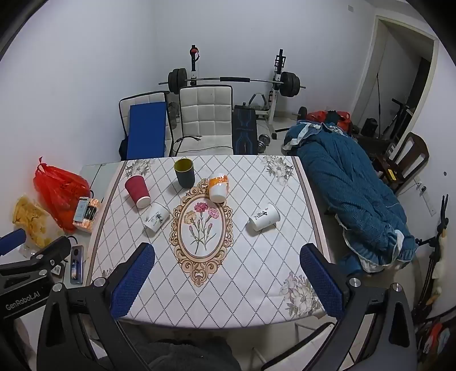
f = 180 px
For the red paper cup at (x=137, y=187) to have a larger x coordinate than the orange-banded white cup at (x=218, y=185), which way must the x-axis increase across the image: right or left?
left
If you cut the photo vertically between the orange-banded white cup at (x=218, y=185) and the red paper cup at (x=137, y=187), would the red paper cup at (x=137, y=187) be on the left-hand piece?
yes
